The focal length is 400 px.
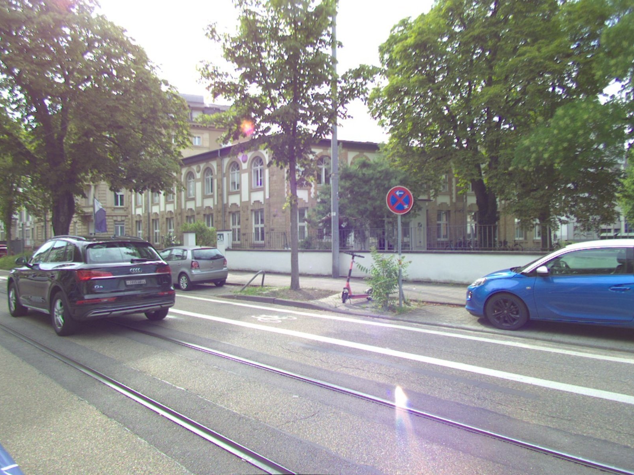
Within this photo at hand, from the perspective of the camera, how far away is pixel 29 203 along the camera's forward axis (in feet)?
102

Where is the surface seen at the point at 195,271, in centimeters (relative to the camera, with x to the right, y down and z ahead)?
(-191, 52, 607)

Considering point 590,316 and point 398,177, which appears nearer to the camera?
point 590,316

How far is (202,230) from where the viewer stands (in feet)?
71.8

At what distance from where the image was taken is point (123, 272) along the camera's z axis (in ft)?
17.7

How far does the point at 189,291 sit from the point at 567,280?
5857 millimetres

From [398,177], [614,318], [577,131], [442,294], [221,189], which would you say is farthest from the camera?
[221,189]

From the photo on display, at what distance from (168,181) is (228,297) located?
10.7 metres

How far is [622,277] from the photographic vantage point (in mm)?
6007

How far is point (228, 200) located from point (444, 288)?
19944mm

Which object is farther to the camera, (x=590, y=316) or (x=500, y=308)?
(x=500, y=308)

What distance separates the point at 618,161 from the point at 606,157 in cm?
37

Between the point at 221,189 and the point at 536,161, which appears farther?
the point at 221,189

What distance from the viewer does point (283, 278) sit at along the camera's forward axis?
15137 millimetres

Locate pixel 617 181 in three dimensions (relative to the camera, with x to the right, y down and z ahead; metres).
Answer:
(11.84, -2.15, 16.48)

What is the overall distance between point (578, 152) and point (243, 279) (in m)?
13.2

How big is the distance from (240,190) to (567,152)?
1896 centimetres

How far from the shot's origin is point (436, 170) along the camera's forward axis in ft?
67.4

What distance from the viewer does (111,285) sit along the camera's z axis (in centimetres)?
521

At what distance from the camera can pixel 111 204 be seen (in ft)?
148

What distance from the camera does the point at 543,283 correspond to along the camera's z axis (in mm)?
6584

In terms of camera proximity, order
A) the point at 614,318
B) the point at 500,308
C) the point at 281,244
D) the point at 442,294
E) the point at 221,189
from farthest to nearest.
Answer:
the point at 221,189 → the point at 281,244 → the point at 442,294 → the point at 500,308 → the point at 614,318

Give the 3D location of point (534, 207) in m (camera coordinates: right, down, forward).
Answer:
(9.37, -1.26, 17.75)
